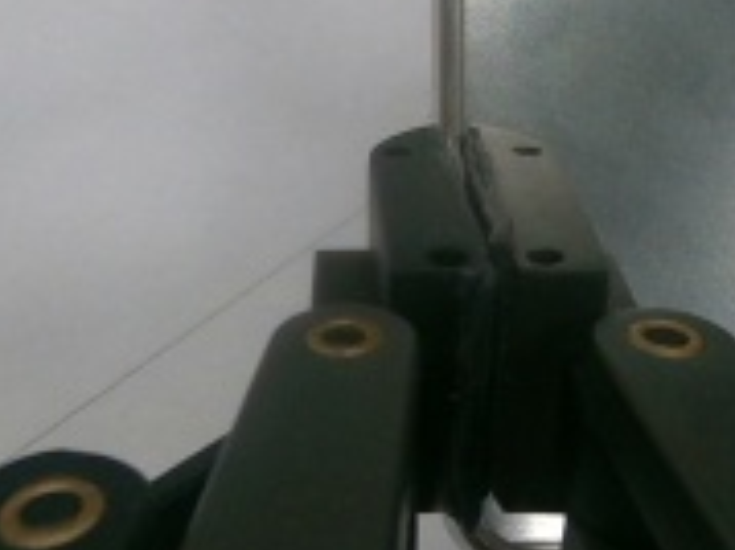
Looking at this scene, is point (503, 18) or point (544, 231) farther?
point (503, 18)

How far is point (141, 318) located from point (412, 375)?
0.484 feet

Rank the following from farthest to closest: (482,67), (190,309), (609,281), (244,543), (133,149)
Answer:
(133,149), (190,309), (482,67), (609,281), (244,543)

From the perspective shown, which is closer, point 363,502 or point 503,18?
point 363,502

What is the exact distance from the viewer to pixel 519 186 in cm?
10.0

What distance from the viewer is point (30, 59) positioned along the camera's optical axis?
26.3 centimetres

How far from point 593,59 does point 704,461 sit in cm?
10.4

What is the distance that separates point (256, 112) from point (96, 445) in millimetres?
110

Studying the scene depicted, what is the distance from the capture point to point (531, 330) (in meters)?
0.085

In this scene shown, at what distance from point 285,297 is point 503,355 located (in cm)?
13.7

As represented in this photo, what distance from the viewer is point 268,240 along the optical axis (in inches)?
9.03

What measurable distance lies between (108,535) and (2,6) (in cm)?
25.4

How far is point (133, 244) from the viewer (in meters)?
0.224

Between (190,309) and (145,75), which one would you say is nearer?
(190,309)

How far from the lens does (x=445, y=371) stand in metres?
0.089

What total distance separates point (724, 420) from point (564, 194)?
0.122ft

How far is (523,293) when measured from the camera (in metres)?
0.084

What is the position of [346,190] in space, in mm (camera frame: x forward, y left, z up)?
(242, 5, 23)

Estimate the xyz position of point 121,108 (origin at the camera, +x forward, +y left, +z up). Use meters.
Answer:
(0.254, 0.069, 0.047)

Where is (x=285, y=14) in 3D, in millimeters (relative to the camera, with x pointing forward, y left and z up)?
(287, 26, 84)

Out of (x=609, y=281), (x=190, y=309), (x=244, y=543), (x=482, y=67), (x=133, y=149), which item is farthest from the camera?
(x=133, y=149)

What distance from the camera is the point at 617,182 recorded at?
0.145 m

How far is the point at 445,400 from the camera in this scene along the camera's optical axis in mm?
89
